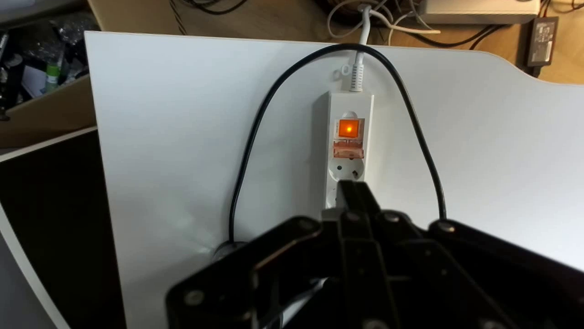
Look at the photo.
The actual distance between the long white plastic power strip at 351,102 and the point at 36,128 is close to 0.875 m.
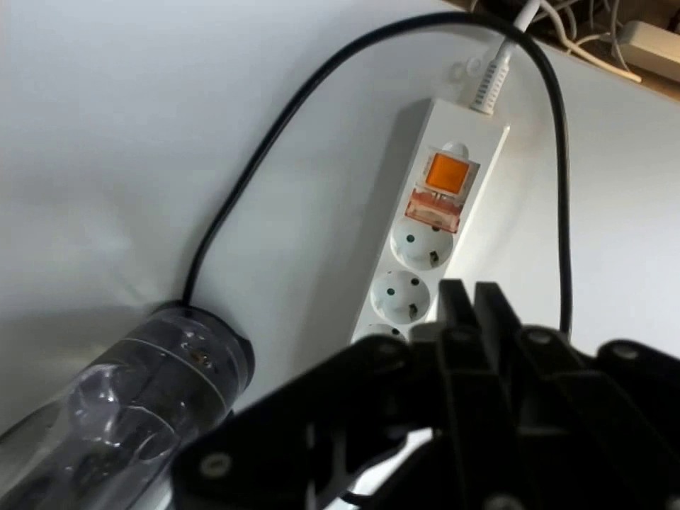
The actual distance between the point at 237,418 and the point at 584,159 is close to 0.307 m.
